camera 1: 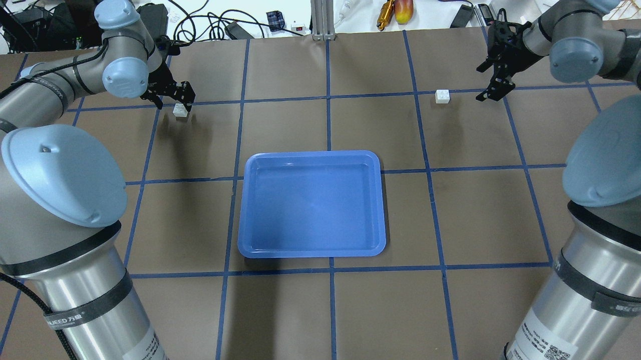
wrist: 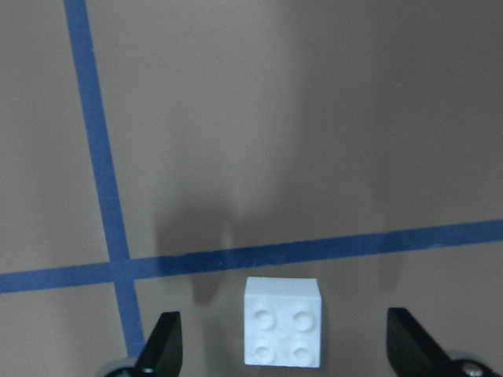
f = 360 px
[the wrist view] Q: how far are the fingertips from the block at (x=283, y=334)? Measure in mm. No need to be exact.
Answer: 9
